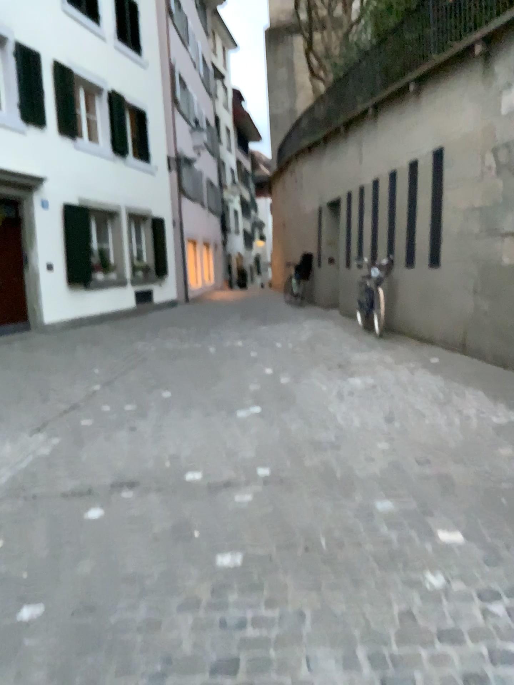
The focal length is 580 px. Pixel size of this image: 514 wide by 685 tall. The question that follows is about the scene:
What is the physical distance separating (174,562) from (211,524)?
0.38 m

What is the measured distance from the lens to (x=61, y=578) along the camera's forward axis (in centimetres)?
247

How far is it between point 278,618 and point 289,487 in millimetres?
1201

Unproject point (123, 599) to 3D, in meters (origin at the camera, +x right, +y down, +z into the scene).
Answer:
(-0.52, 1.04, 2.26)

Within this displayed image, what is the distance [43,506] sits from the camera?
3293 millimetres

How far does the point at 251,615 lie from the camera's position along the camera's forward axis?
2.10 m

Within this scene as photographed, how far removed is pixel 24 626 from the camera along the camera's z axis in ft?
7.09

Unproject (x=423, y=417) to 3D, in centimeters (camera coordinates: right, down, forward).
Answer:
(125, 62, 430)

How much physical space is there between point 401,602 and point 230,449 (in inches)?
79.1

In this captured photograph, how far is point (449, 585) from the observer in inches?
85.5

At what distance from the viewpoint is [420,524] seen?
2670mm

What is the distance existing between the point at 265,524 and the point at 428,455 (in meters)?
1.26

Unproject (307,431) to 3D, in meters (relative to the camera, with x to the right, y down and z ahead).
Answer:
(0.38, 0.71, 4.25)

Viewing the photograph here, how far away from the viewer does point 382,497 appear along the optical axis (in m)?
3.00

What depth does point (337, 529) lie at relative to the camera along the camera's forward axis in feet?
8.85

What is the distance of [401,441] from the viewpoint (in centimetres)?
383

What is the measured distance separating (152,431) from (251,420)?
79cm
